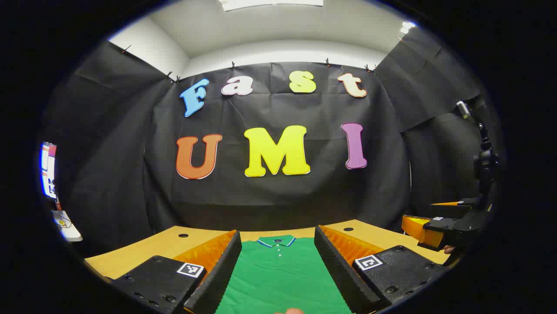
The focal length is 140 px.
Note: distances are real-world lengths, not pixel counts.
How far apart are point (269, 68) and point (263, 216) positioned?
3.488 feet

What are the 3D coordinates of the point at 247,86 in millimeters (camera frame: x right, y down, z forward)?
(-192, -530, 769)

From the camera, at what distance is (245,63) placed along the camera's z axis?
780 mm

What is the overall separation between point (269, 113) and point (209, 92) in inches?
18.24

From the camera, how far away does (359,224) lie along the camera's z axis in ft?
1.659

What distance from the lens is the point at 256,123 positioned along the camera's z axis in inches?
29.27

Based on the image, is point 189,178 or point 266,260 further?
point 189,178

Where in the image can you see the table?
[152,248]

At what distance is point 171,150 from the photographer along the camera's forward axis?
0.702m

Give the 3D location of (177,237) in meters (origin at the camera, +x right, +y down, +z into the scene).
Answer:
(-0.441, 0.388, 0.401)

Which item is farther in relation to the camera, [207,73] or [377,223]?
[207,73]

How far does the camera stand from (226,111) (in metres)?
0.755

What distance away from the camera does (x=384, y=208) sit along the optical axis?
604mm

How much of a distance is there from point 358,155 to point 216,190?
0.814 m

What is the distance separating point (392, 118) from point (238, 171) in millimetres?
957

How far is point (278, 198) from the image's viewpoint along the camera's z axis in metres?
0.698

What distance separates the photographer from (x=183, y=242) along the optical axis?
374 millimetres
